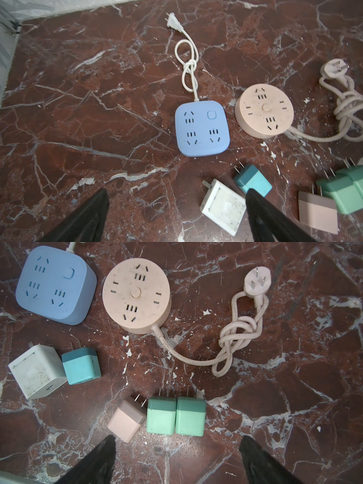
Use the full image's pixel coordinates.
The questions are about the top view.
Question: Please estimate how far the white plug at pixel (219, 205) lies ahead of the gripper tips along its pointing axis. Round it. Tell me briefly.
Answer: 7 centimeters more.

Question: How far should the fingers shift up or down, in the wrist frame, to be in line with the white plug at pixel (219, 205)? Round it. Tell me briefly.
Answer: That's 12 centimeters down, gripper frame.

Question: Teleop check — nudging the hand 30 centimeters forward, would it still be short of the blue socket block at pixel (202, 127)? Answer yes or no.
Answer: No

Question: Is the gripper lined up with the blue socket block at pixel (202, 127) to within 3 centimeters? Answer yes or no.
Answer: No

Question: how much left or right till im lined up with the white plug at pixel (219, 205)
Round it. Tell me briefly.
Answer: Close to 7 centimeters to the right.

Question: Left or right: where is the teal plug at pixel (254, 179) relative to the jaws? Tell me briefly.
Answer: Right!

Question: Along the approach direction, how far is the teal plug at pixel (254, 179) past the fingertips? Round it. Tell me briefly.
Answer: 10 centimeters more.

